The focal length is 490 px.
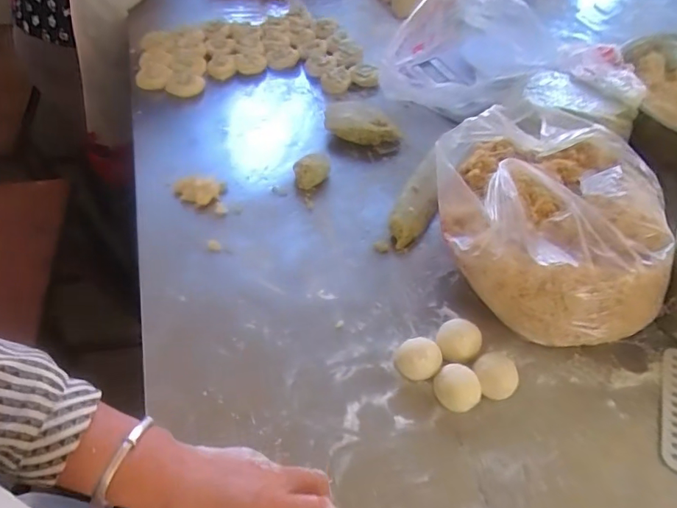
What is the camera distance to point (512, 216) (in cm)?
52.7

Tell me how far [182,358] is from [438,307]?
0.941 ft

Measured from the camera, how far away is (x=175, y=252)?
1.907 feet

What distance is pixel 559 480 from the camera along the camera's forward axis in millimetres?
462

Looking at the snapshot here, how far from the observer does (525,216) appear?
532 millimetres

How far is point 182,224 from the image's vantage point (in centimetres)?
61.6

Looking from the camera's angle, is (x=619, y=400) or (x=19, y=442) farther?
(x=619, y=400)

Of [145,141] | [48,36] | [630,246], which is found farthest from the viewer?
[48,36]

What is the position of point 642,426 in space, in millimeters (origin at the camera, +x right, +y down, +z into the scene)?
(304, 173, 498)

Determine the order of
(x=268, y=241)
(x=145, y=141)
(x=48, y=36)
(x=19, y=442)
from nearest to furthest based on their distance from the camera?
1. (x=19, y=442)
2. (x=268, y=241)
3. (x=145, y=141)
4. (x=48, y=36)

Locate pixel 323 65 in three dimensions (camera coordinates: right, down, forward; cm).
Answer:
(-2.5, -31.2, 82.0)

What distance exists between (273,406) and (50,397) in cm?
21.0

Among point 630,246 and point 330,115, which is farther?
point 330,115

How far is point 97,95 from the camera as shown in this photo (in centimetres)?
101.8

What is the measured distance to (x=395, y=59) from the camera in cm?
79.3

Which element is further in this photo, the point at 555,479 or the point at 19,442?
the point at 555,479

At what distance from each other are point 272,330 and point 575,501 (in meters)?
0.331

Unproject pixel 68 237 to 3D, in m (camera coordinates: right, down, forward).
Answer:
(-0.657, -0.040, 1.181)

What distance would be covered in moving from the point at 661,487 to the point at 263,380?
390 millimetres

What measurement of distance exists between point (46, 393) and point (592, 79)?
2.464ft

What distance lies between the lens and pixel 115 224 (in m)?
1.185

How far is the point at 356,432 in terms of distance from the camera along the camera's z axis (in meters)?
0.471

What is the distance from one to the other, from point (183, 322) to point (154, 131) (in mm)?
330
